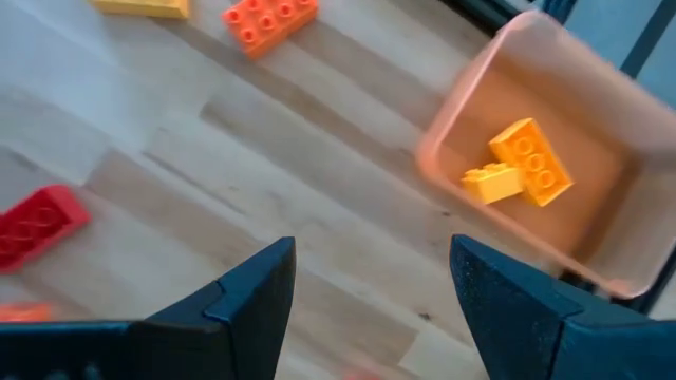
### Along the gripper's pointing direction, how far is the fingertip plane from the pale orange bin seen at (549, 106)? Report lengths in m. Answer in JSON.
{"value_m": 0.208}

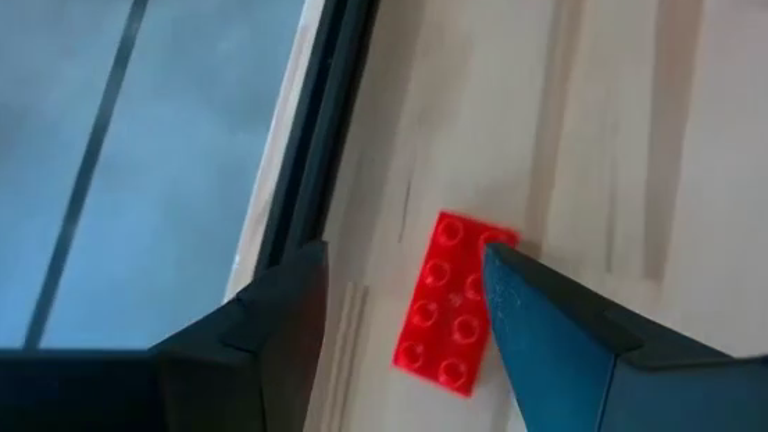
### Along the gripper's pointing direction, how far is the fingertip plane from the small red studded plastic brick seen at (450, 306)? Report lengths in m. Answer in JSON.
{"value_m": 0.046}

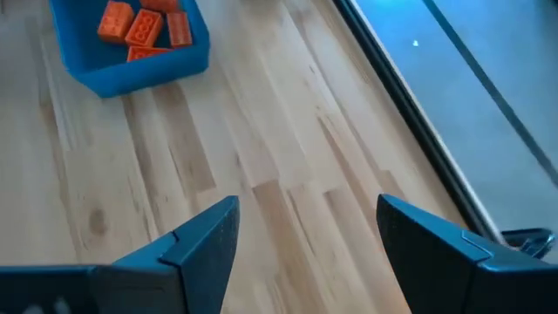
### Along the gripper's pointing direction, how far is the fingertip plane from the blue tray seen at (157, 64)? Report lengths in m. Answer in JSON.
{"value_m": 0.313}

